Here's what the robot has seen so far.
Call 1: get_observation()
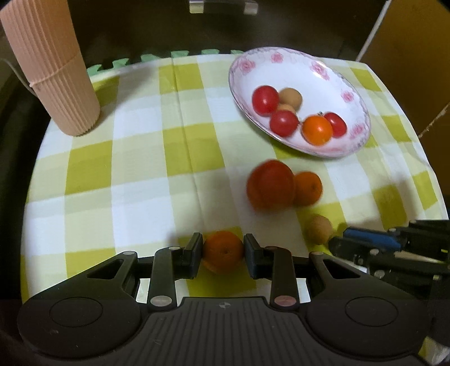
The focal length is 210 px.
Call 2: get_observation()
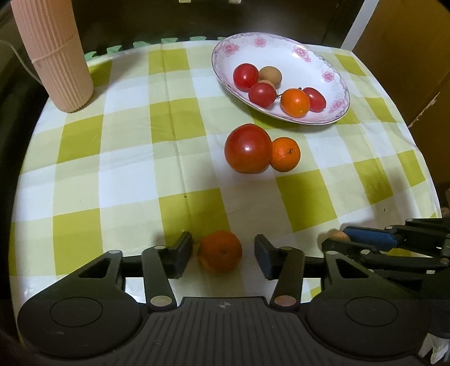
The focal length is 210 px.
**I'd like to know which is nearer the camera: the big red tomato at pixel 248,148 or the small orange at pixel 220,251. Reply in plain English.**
The small orange.

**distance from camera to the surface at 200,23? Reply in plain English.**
Somewhere near 252 millimetres.

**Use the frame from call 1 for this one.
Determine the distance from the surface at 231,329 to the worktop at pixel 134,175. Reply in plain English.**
170 millimetres

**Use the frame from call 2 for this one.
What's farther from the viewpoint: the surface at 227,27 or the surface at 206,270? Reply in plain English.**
The more distant is the surface at 227,27.

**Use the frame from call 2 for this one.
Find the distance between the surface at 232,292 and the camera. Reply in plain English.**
I'd say 156 millimetres.

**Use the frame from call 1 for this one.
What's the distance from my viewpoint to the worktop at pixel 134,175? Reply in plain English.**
It's roughly 186 millimetres from the lens.

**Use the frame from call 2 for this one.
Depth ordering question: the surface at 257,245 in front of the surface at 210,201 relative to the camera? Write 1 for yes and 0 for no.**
1

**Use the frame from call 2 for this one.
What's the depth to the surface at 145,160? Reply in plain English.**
Close to 188 millimetres.

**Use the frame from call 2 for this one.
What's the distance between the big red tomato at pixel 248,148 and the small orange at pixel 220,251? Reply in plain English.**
Roughly 84 millimetres.

